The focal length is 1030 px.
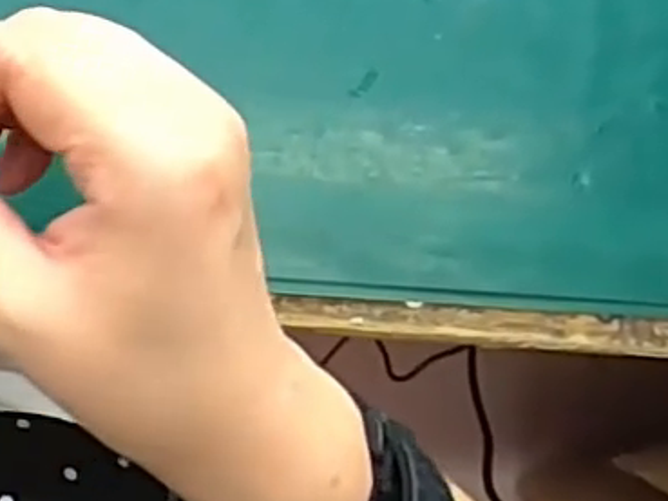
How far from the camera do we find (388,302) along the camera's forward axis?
0.367 metres

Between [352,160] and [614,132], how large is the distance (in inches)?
3.84

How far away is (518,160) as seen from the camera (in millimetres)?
381

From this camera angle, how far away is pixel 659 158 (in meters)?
0.397

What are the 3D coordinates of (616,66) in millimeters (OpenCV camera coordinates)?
(99, -68, 395)

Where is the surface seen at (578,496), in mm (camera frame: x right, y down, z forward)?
(236, 245, 1143)

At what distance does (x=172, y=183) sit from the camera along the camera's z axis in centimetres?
20.3

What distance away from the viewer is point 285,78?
358 mm

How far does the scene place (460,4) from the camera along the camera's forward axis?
378 mm

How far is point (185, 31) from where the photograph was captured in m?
0.345

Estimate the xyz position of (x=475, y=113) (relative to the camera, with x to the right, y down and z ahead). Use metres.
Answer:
(0.048, -0.049, 0.377)

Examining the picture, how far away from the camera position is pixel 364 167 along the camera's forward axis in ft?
1.198

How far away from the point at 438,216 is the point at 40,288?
190 mm

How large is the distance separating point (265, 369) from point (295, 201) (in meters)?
0.125

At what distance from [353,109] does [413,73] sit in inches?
1.01

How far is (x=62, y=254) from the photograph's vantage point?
0.698ft
